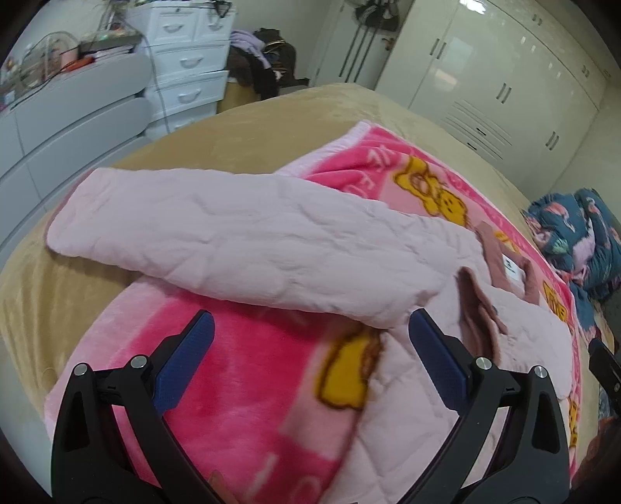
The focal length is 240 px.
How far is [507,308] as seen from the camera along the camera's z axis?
0.247 meters

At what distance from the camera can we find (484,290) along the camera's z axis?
0.258 metres

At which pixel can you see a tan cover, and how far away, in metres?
(248, 124), 0.448 metres

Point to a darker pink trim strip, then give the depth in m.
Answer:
[477, 310], 0.223 m

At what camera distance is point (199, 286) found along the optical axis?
17.3 centimetres

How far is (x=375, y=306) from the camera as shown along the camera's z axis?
195mm

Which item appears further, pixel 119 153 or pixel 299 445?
pixel 119 153

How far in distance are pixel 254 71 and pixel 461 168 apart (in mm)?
1228

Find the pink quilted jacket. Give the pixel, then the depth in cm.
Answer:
(248,237), 20.4 cm

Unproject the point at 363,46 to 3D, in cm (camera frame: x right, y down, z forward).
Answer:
(65.9, -249.0, 214.1)

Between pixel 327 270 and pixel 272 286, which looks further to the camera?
pixel 327 270

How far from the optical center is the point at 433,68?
1619 millimetres

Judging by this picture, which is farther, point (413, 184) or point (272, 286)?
point (413, 184)

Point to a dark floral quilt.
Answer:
(582, 237)

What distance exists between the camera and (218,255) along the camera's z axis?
0.184m

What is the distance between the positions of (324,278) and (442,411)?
6.80 inches

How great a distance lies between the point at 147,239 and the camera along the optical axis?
0.174m

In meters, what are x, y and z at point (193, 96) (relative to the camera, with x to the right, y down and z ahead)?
(-0.610, -0.781, 0.953)

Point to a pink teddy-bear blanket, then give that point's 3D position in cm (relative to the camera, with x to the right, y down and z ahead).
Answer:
(248, 372), at (-4.8, 9.8, 16.3)

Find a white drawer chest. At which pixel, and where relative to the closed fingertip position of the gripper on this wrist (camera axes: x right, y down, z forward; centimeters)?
(186,66), offset (-59.7, -90.7, 66.0)

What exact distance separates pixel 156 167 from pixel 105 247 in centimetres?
18.6

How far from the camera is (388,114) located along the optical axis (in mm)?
903

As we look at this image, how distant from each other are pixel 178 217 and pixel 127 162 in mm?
224
